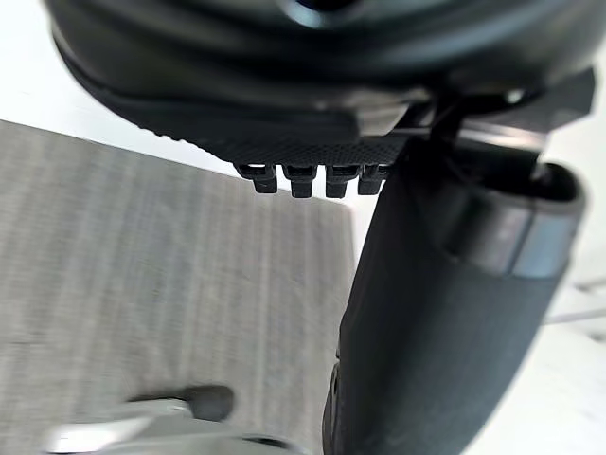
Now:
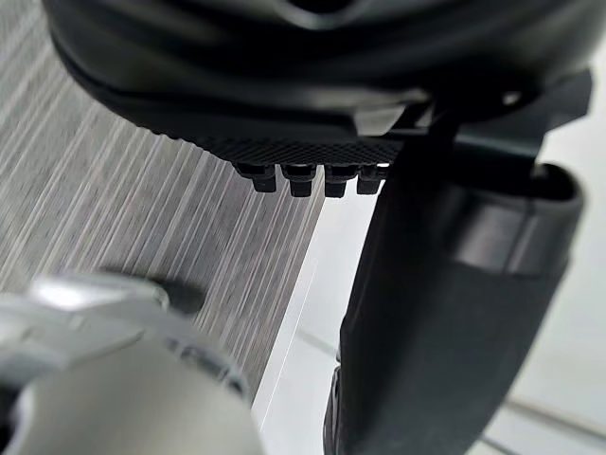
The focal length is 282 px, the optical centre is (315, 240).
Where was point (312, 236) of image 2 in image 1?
hidden
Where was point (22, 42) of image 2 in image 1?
[102, 188]
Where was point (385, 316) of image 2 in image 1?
on the gripper
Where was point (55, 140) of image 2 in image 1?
[158, 261]
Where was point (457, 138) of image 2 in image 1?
on the gripper
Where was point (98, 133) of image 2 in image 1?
[188, 245]
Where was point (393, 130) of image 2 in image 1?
on the gripper
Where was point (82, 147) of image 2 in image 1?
[180, 259]
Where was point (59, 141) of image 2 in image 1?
[161, 260]
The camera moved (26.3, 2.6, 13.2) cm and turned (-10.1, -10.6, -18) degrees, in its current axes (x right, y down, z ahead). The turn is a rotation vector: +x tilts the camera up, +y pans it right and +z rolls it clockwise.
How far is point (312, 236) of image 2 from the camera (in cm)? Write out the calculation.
In image 1: hidden, so can't triangulate
Depth by eye ≈ 65.4 cm
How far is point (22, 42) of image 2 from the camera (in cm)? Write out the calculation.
In image 1: (102, 188)
Lens distortion: too large to triangulate
Depth by eye ≈ 48.2 cm
